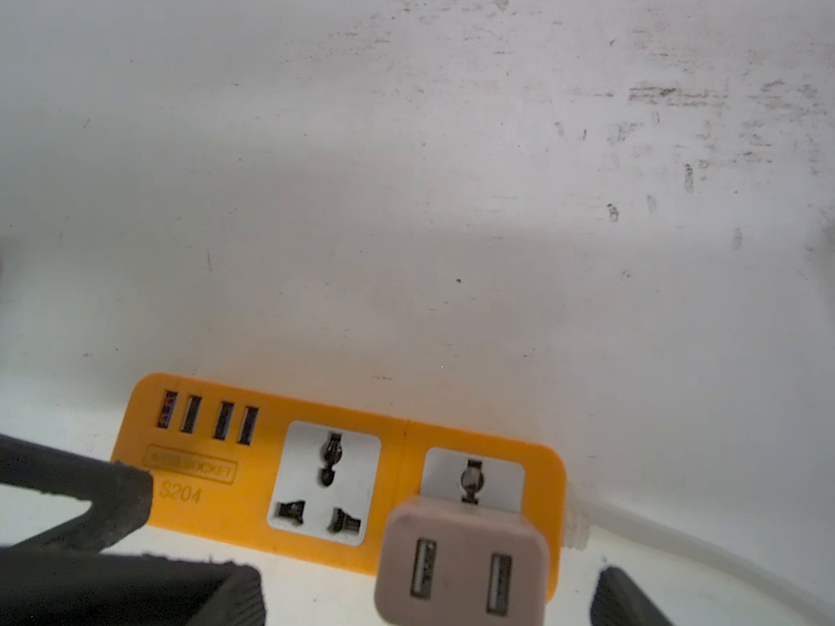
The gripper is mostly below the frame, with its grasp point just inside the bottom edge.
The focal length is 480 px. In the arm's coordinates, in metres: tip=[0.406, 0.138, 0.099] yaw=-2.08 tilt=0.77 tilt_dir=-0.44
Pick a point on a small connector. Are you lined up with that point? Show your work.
Small connector: at (464, 575)
Going straight down, the gripper lands at: (424, 576)
Gap right in the image ≈ 0.010 m
Gap up in the image ≈ 0.001 m
Image right, in the arm's axes = (cos(yaw), sin(yaw)) = (cos(-2.08), sin(-2.08)) = (-0.487, -0.873)
Image up, in the arm's axes = (-sin(yaw), cos(yaw)) = (0.873, -0.487)
Move = gap right × image right + gap up × image up = 0.010 × (-0.487, -0.873) + 0.001 × (0.873, -0.487) = (-0.004, -0.009) m
New position = tip + move = (0.406, 0.138) + (-0.004, -0.009) = (0.402, 0.129) m
Distance to move = √((-0.004)² + (-0.009)²) = 0.010 m
Lined up (within 0.02 m)? 0.010 < 0.02, so yes
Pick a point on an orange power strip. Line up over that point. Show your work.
Orange power strip: at (280, 474)
Going straight down, the gripper lands at: (424, 576)
Gap right in the image ≈ -0.052 m
Gap up in the image ≈ 0.023 m
Image right, in the arm's axes = (cos(yaw), sin(yaw)) = (cos(-2.08), sin(-2.08)) = (-0.487, -0.873)
Image up, in the arm's axes = (-sin(yaw), cos(yaw)) = (0.873, -0.487)
Move = gap right × image right + gap up × image up = -0.052 × (-0.487, -0.873) + 0.023 × (0.873, -0.487) = (0.045, 0.034) m
New position = tip + move = (0.406, 0.138) + (0.045, 0.034) = (0.451, 0.172) m
Distance to move = √(0.045² + 0.034²) = 0.056 m
Lined up already (within 0.02 m)? 0.056 ≥ 0.02, so no
